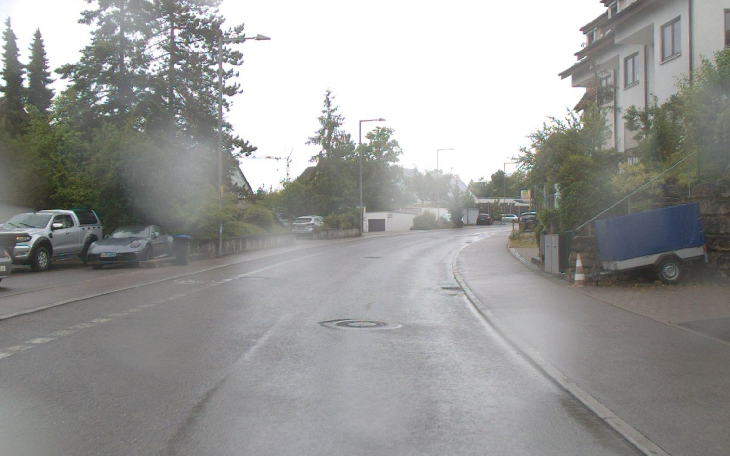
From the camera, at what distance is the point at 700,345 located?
957cm

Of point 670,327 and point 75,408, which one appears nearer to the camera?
point 75,408

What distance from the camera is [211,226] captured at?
2935cm

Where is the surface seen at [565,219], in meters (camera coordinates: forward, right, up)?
(21.42, 5.53, 0.22)

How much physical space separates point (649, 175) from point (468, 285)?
19.9ft

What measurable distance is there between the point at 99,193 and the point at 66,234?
3.78m

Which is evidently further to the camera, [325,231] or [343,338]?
[325,231]

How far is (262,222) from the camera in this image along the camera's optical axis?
38.0 m

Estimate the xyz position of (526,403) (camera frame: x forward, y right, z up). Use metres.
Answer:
(7.06, 1.46, -1.52)

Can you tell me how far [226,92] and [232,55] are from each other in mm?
1905

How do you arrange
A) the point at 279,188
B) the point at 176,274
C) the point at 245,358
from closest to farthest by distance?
1. the point at 245,358
2. the point at 176,274
3. the point at 279,188

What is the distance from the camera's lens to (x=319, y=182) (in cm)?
5859

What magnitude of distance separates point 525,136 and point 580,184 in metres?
2.64

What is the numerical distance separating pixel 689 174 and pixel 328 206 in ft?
130

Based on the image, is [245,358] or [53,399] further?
[245,358]

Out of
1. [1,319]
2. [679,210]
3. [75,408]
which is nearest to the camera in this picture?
[75,408]

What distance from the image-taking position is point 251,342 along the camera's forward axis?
10.4 metres

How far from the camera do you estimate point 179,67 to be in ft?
117

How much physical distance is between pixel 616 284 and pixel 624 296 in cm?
287

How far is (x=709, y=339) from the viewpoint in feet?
32.3

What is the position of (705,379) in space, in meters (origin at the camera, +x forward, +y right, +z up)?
(7.61, 3.32, -1.41)

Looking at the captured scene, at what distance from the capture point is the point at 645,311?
13.0 meters

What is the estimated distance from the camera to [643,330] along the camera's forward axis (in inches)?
432
